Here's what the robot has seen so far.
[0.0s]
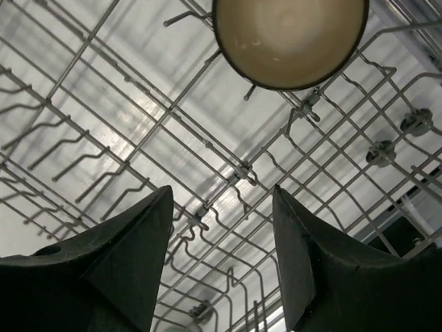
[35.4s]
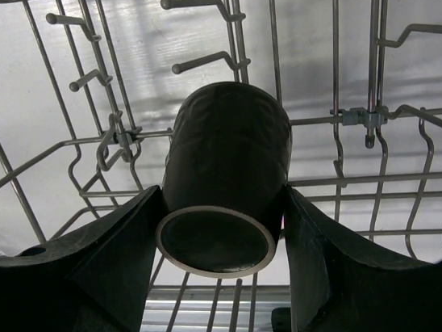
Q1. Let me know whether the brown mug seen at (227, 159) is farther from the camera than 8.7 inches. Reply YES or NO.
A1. NO.

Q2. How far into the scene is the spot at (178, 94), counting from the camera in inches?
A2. 10.7 inches or so.

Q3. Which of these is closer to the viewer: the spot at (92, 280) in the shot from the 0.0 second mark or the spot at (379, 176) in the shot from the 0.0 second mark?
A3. It's the spot at (92, 280) in the shot from the 0.0 second mark.

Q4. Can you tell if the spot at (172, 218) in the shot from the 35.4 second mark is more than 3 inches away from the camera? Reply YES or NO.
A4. YES.

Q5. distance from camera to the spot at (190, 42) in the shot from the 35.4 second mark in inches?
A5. 9.8 inches, roughly.

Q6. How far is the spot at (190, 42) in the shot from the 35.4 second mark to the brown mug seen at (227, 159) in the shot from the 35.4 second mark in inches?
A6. Close to 6.1 inches.

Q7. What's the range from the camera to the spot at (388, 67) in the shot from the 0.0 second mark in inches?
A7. I'd say 12.9 inches.

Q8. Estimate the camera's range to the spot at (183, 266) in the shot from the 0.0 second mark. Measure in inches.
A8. About 18.4 inches from the camera.

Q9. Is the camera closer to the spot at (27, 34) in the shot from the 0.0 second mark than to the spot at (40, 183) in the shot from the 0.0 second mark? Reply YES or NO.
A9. YES.

